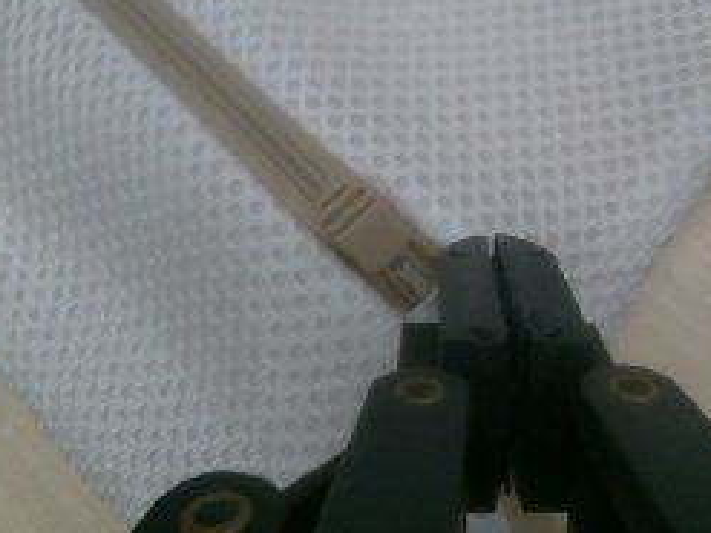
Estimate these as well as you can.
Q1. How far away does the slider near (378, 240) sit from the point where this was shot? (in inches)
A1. 4.1

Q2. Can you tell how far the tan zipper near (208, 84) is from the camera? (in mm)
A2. 122

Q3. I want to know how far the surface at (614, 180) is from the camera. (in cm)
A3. 9.7

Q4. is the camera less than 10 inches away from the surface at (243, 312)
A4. yes

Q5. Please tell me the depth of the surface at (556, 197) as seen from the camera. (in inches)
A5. 3.9

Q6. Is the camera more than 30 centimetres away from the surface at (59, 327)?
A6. no

